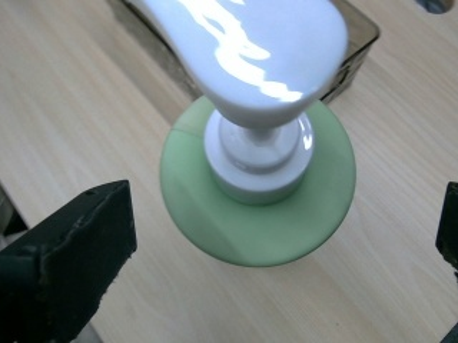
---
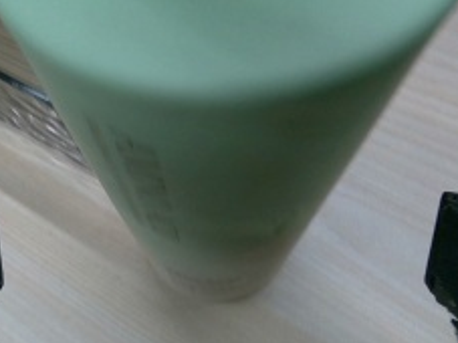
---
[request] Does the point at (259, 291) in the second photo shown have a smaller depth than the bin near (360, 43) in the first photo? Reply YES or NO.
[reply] YES
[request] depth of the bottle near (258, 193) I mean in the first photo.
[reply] 106 mm
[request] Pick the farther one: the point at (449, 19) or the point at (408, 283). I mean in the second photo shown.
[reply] the point at (449, 19)
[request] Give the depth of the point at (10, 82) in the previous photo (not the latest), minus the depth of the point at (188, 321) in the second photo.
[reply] 150 mm
